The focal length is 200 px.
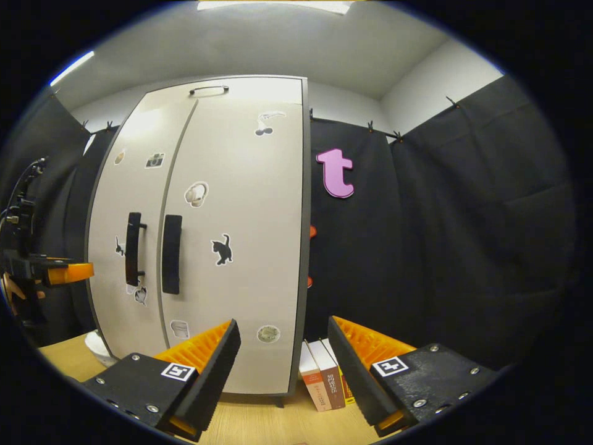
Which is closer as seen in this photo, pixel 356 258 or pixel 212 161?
pixel 212 161

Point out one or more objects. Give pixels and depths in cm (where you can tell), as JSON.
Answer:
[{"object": "wooden worktop", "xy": [253, 426]}, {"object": "black cat", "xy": [221, 249], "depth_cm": 33.8}]

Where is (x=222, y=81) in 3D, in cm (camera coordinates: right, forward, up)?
(-21.4, 43.1, 50.5)

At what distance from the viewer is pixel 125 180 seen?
1.097 feet

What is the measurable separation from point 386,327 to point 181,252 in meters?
0.959

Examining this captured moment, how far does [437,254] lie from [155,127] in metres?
1.174

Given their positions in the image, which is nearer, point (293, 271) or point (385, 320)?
point (293, 271)

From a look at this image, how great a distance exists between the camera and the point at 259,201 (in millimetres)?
370

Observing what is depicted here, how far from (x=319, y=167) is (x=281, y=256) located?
724 millimetres

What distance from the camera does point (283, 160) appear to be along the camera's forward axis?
39.8 cm

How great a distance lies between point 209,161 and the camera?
369mm

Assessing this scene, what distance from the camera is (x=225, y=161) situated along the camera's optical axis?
374 millimetres

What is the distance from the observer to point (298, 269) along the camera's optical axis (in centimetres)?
36.2

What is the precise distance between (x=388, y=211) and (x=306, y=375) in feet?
2.883

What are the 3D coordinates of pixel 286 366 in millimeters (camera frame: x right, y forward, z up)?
(-13, 314, -348)

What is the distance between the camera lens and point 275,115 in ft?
1.387

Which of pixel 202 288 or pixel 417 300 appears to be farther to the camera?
pixel 417 300

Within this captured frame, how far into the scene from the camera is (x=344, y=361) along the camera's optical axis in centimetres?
9.5
